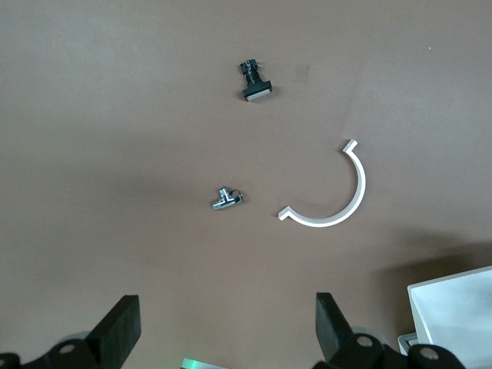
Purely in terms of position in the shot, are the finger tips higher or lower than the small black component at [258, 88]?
The finger tips are lower in the shot.
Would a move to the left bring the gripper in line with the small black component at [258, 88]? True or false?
False.
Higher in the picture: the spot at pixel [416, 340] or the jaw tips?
The jaw tips are higher in the picture.
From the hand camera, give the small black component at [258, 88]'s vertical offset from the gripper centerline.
Viewed through the wrist-mounted camera, the small black component at [258, 88] is displaced vertically from the gripper's boresight by 0.198 m up.
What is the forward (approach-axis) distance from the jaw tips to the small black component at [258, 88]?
Along where the gripper points, the separation between its tips and the small black component at [258, 88] is 0.350 m.
